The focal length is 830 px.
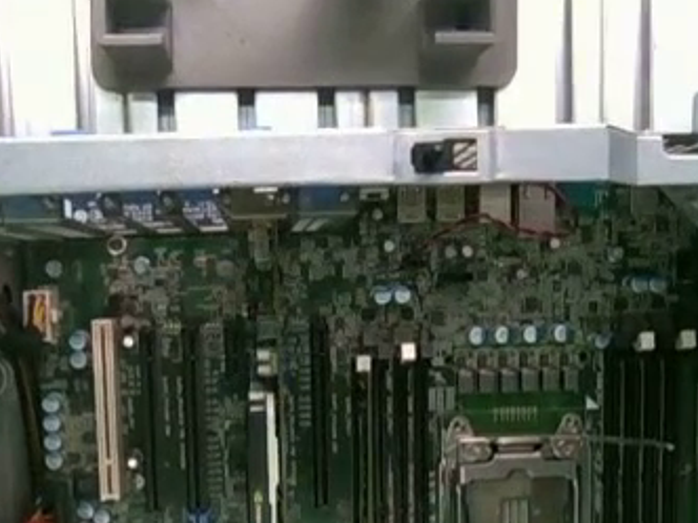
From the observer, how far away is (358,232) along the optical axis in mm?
403

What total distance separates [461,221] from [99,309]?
17.7cm

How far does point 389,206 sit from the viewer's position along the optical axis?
39.9 cm

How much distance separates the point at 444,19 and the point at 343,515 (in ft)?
0.791

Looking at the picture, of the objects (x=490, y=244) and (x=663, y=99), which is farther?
(x=663, y=99)

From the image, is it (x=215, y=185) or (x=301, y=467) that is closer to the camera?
(x=215, y=185)

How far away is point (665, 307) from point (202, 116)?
0.806ft

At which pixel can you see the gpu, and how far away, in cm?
(263, 479), 32.9 cm

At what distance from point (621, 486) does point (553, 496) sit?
0.034 metres

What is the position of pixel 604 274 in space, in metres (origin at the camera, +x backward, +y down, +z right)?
(-0.415, 0.007, 0.123)

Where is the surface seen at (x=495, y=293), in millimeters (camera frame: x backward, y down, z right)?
(-409, 16, 70)

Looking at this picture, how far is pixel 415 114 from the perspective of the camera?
0.428m

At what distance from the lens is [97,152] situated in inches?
9.59

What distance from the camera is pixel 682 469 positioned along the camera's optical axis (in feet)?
1.362

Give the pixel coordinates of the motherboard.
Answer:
(495, 332)

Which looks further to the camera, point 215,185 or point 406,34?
point 406,34

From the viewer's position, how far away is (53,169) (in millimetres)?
243

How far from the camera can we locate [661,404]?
41.4cm

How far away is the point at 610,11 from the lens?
440 millimetres
